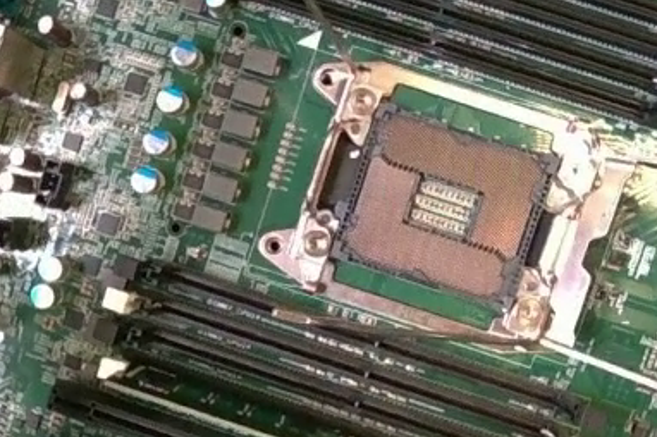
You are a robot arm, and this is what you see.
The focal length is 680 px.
From the lens, the open CPU socket near (448, 200) is about 0.216m away.
The open CPU socket near (448, 200) has a width of 0.058m.
